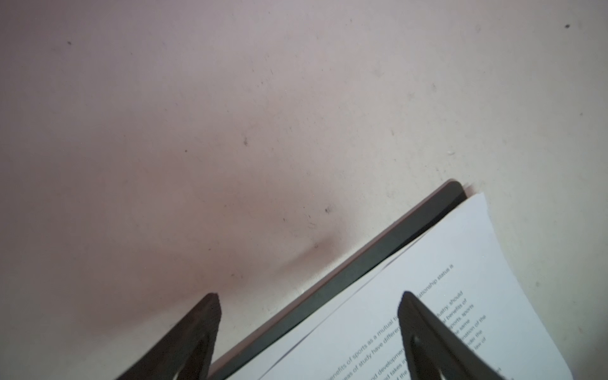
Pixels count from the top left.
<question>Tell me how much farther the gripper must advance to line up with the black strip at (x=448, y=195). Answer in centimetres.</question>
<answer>5.7</answer>
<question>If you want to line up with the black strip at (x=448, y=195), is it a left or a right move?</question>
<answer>right</answer>
